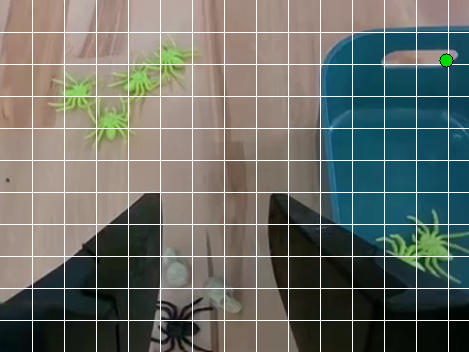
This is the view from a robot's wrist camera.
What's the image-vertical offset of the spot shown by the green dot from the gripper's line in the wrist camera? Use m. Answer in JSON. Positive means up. {"up_m": 0.023}
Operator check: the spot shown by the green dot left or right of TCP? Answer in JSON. {"value": "right"}
